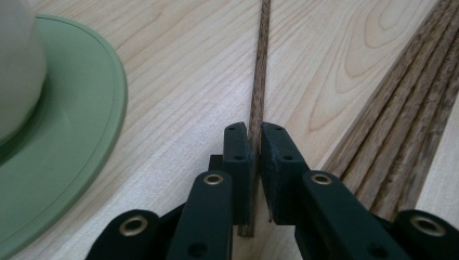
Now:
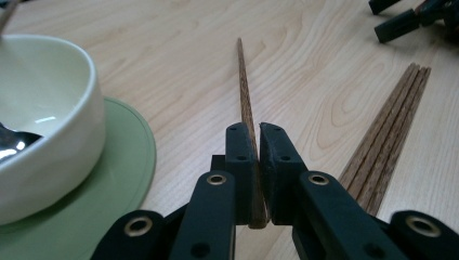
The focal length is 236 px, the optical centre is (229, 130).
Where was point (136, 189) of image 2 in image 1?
[100, 136]
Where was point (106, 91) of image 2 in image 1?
[58, 9]
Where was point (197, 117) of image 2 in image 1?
[182, 40]
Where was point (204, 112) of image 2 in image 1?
[191, 33]
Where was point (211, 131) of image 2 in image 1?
[201, 58]
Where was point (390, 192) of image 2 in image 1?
[447, 132]
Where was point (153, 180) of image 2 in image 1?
[123, 124]
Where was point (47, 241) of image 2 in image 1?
out of view
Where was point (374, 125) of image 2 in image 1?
[424, 43]
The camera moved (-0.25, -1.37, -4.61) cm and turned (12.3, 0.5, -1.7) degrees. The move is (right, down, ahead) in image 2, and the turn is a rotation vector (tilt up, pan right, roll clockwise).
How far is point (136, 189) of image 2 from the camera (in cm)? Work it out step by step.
Match in image 1: (100, 136)
Lens distortion: small
With the camera's turn undone = (100, 136) rotated by (-12.3, -0.5, 1.7) degrees = (93, 184)
Shift in x = 93 - 136 = -43 px
Pixels from centre = 93 - 229 = -136 px
Depth = (focal length · move right - pixels from centre · move ahead) / shift = (236 · (-0.25) - (-136) · (-4.61)) / (-43) = (-59 - 626.96) / (-43) = -685.96 / (-43) = 16.0 cm
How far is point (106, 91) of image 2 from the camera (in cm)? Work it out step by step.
Match in image 1: (58, 9)
Lens distortion: small
With the camera's turn undone = (58, 9) rotated by (-12.3, -0.5, 1.7) degrees = (72, 62)
Shift in x = 72 - 106 = -34 px
Pixels from centre = 72 - 229 = -157 px
Depth = (focal length · move right - pixels from centre · move ahead) / shift = (236 · (-0.25) - (-157) · (-4.61)) / (-34) = (-59 - 723.77) / (-34) = -782.77 / (-34) = 23.0 cm
